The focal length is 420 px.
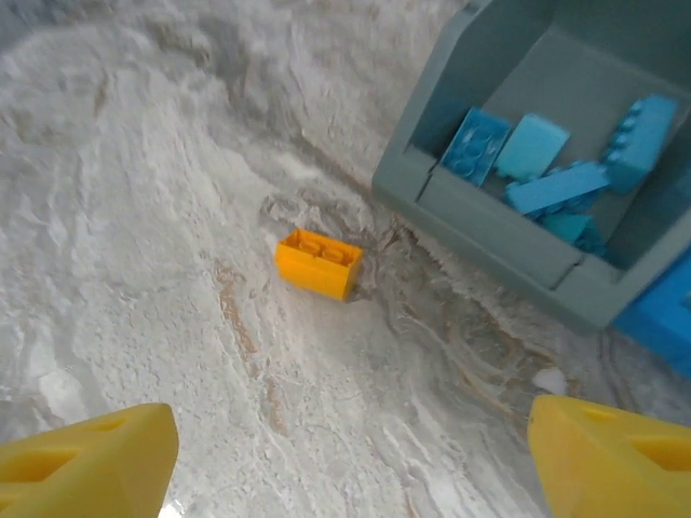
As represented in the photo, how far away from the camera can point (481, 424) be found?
0.807 ft

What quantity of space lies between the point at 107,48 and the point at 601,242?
433 mm

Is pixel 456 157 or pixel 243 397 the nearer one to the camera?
pixel 243 397

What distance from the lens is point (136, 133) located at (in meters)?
0.339

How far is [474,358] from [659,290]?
10.4 cm

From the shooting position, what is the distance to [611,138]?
1.018 ft

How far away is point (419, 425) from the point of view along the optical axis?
9.72 inches

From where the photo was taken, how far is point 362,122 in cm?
33.3

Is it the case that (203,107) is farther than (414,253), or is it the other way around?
(203,107)

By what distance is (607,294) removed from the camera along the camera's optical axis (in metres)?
0.211

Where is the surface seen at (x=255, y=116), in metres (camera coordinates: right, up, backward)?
(-0.074, 0.116, -0.341)

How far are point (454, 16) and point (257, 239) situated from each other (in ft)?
0.596

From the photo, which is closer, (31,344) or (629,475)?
(629,475)

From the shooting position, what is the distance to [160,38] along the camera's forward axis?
38.0cm

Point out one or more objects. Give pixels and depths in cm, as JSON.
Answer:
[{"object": "loose orange lego", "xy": [316, 262], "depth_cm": 25.2}, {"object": "grey-blue container", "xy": [486, 221], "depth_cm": 23.4}]

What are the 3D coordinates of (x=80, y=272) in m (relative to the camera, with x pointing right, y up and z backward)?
(-0.187, -0.009, -0.294)

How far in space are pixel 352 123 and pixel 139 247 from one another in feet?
0.606

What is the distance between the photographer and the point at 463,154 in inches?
11.29
